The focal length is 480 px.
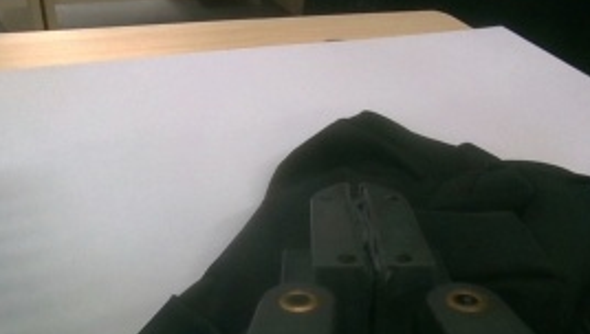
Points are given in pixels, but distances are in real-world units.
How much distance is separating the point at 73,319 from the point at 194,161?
0.401ft

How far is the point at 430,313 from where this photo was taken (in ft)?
0.222

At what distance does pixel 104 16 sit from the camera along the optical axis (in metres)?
1.777

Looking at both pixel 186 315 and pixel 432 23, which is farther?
pixel 432 23

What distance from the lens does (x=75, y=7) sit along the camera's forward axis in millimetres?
1642

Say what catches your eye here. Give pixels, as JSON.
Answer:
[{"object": "black cloth", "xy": [456, 218]}]

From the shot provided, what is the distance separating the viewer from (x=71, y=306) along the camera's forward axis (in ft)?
0.677

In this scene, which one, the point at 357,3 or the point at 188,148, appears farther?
the point at 357,3

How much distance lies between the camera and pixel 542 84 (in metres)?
0.507

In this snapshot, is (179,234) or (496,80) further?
(496,80)

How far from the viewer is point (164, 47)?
1.488ft

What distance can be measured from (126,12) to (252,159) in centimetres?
176.0

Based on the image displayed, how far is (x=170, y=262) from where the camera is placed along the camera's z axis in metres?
0.235

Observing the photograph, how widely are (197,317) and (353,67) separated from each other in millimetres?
307

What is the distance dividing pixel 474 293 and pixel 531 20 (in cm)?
134.6

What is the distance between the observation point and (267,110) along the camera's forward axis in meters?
0.358

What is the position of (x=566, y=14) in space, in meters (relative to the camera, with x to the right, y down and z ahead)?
(0.646, -0.363, 1.133)

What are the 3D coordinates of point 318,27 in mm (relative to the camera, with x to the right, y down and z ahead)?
(27, -161, 563)
